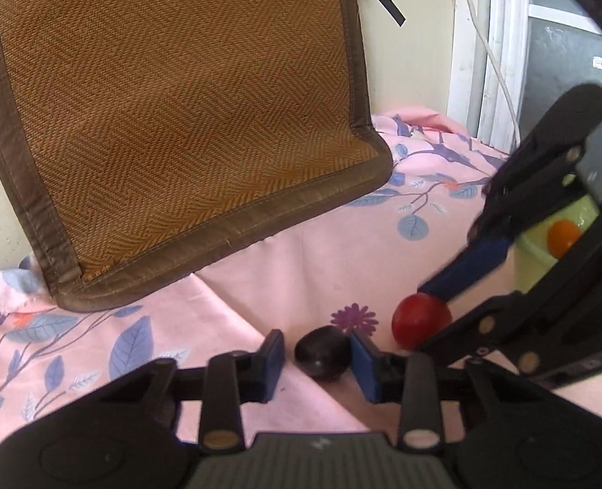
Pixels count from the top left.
Q1. At what distance from the camera does the spot at <155, 201> appear?
A: 19cm
B: 13cm
C: 28cm
D: 40cm
A1. C

Q2. Depth to the spot at <176, 170>, please.
A: 15cm
B: 28cm
A2. B

Q3. Between the spot at <382, 250> and the spot at <565, 376>, which is at greater depth?
A: the spot at <382, 250>
B: the spot at <565, 376>
A3. A

Q4. what is distance of the spot at <292, 421> to the camera
A: 7cm
B: 13cm
A4. B

Q5. Please determine how far apart the spot at <32, 200> and the spot at <292, 421> are.
A: 56cm
B: 121cm
C: 26cm
D: 260cm
A5. C

Q6. How far away from the viewer does the spot at <483, 150> sit?
A: 43cm
B: 26cm
C: 74cm
A6. A

Q7. Say the depth of the spot at <32, 200>.
A: 34cm
B: 21cm
C: 13cm
A7. B

Q8. Now find how far the spot at <176, 170> is from the spot at <565, 376>.
A: 80cm
B: 49cm
C: 30cm
D: 18cm
A8. C

